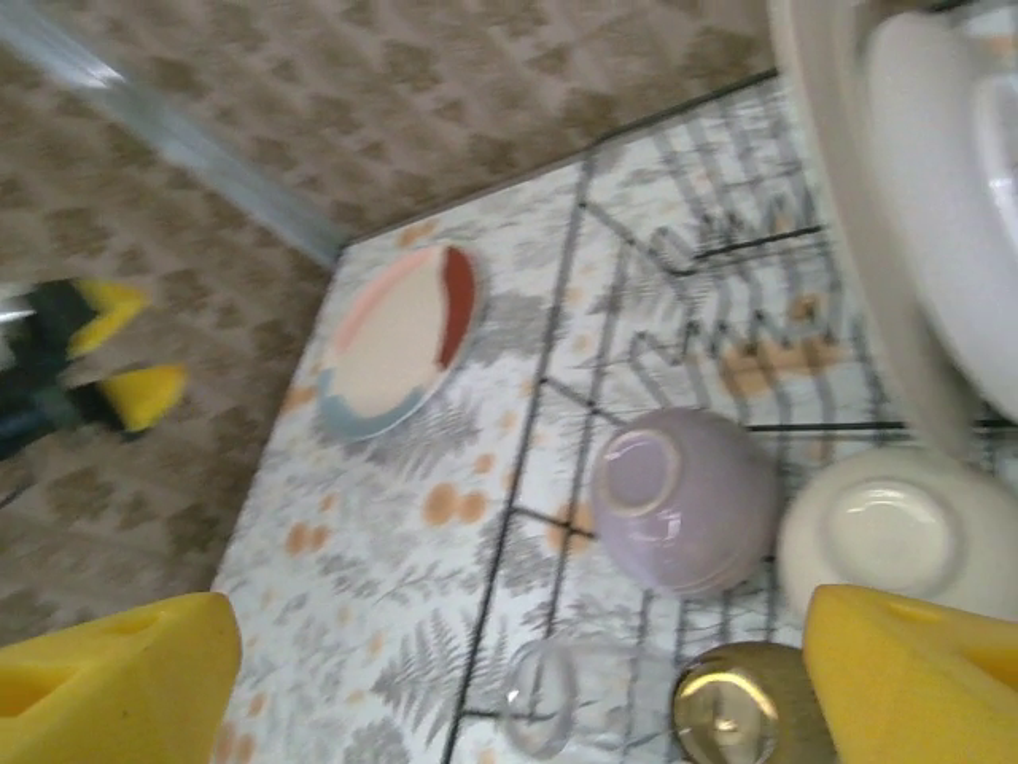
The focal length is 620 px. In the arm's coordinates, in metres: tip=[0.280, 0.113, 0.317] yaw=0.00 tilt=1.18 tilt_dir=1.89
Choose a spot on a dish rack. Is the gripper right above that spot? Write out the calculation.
Dish rack: pixel (722, 311)
Going straight down, the gripper lands at: (914, 754)
Error right in the picture ≈ -0.026 m
Error up in the picture ≈ 0.290 m
Picture right, in the arm's axes = (cos(yaw), sin(yaw)) = (cos(0.00), sin(0.00)) = (1.000, 0.000)
Picture up, in the arm's axes = (-sin(yaw), cos(yaw)) = (0.000, 1.000)
Move = error right × picture right + error up × picture up = -0.026 × (1.000, 0.000) + 0.290 × (0.000, 1.000) = (-0.026, 0.290) m
Goal = tip + move = (0.280, 0.113) + (-0.026, 0.290) = (0.254, 0.403) m
Length of the move = √((-0.026)² + 0.290²) = 0.291 m
Lined up (within 0.02 m)? 0.291 ≥ 0.02, so no
